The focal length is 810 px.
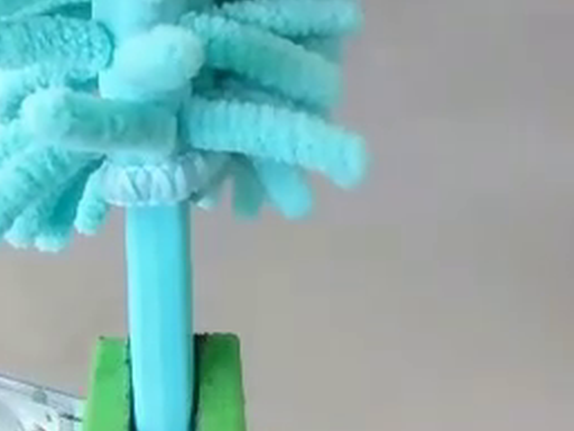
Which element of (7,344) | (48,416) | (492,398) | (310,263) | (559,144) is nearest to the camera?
(559,144)

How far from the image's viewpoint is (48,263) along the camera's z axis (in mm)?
707

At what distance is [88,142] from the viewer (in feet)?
0.33

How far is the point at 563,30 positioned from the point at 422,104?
107mm

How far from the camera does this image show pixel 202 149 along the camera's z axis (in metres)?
0.11

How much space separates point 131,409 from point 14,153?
4.3cm

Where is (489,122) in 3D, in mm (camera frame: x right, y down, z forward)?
(134, -59, 520)

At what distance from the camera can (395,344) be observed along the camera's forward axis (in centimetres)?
57.3

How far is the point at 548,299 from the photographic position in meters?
0.52

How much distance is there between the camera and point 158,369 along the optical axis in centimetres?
11.8

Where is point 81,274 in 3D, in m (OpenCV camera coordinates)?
(-0.178, 0.053, 0.691)

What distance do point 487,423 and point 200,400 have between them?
0.47 meters

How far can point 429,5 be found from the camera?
52.4 cm

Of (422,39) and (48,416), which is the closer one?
(422,39)

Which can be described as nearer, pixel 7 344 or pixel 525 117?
pixel 525 117

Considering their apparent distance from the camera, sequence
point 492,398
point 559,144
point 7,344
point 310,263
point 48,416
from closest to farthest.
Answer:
point 559,144 → point 492,398 → point 310,263 → point 7,344 → point 48,416

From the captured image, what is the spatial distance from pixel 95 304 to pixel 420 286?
0.954ft

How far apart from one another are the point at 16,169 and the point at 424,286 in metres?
0.47

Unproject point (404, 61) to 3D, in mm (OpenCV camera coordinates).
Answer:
(81, -102, 537)

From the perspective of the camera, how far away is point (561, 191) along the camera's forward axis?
0.51 m

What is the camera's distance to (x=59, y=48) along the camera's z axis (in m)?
0.10

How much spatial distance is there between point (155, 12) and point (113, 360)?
5.9 centimetres

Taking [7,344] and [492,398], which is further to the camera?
[7,344]
